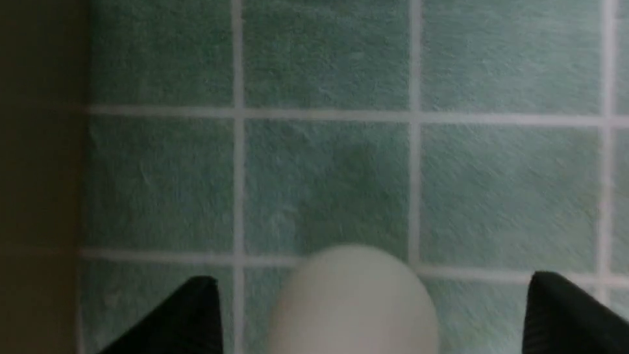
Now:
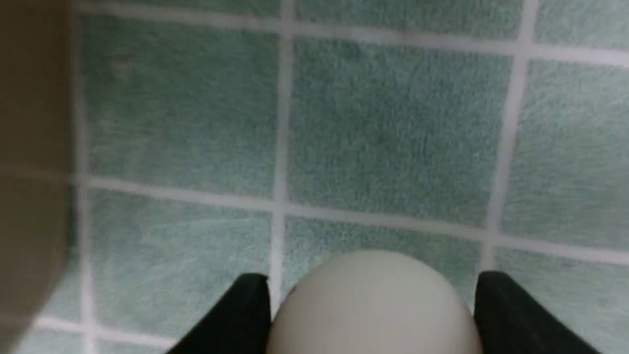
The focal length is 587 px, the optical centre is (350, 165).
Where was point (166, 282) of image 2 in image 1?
out of view
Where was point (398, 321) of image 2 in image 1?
out of view
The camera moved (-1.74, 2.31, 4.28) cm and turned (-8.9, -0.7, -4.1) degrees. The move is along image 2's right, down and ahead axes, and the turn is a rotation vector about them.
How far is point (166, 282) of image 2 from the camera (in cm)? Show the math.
Same point in image 1: out of view, so can't triangulate
Depth: about 14.6 cm
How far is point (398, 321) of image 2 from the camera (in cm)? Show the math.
Same point in image 1: out of view, so can't triangulate
Depth: about 9.4 cm
